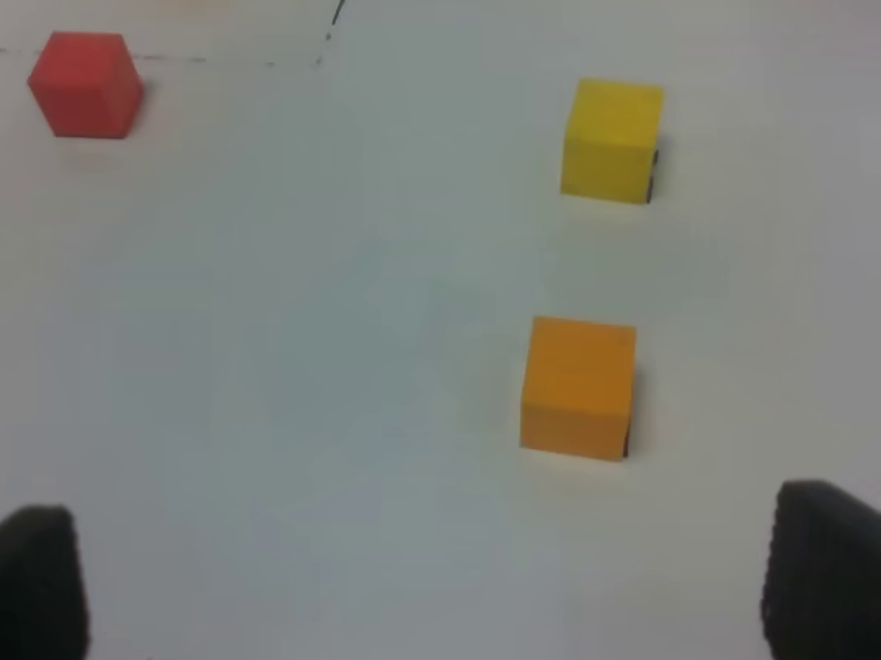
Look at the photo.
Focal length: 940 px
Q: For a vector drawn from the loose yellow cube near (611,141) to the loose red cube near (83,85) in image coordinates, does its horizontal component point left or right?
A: left
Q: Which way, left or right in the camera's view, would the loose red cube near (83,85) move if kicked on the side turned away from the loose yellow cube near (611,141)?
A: right
